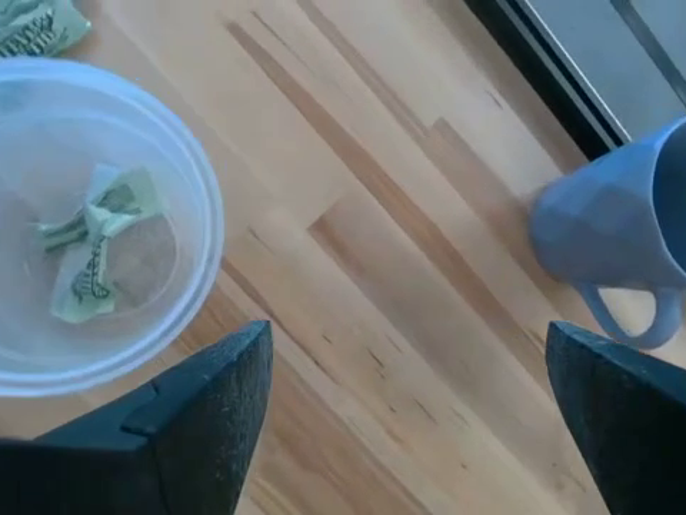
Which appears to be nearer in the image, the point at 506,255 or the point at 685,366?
the point at 506,255

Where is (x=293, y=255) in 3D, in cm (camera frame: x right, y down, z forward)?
(-2.6, -0.1, 25.7)

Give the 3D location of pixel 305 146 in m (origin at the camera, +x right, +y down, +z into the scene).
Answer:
(-0.021, -0.062, 0.264)

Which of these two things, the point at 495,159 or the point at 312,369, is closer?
the point at 312,369

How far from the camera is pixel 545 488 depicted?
11.22 inches

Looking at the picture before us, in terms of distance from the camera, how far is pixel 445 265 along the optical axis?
0.281 meters

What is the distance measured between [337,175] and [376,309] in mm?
80

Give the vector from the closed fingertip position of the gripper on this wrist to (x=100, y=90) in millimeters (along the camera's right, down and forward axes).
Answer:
(-98, -74, 51)

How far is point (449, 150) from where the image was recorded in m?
0.288

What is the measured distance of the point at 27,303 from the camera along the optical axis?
0.222 meters

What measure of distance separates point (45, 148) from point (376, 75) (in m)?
0.177

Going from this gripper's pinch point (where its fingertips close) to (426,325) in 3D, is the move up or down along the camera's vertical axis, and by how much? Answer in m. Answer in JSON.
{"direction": "down", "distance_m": 0.021}

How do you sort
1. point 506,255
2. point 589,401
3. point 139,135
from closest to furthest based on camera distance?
point 589,401, point 139,135, point 506,255

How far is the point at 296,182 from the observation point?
261 millimetres

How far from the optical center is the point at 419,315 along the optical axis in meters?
0.273

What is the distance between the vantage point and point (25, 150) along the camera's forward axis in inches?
7.64

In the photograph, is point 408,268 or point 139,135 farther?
point 408,268

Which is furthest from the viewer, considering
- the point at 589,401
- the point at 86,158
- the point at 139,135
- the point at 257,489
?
the point at 257,489

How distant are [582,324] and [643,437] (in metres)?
0.260

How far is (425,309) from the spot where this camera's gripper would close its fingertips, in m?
0.170

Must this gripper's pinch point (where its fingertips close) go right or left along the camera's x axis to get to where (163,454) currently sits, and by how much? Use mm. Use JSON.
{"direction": "left", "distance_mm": 41}

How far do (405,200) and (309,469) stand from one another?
0.524ft

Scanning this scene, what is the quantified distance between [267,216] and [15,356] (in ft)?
0.424

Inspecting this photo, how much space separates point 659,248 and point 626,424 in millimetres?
163

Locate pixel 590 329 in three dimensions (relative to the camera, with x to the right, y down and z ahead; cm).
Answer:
(16.9, 4.9, 30.6)

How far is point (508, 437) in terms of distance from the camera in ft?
0.924

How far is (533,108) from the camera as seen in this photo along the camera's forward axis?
30.8 centimetres
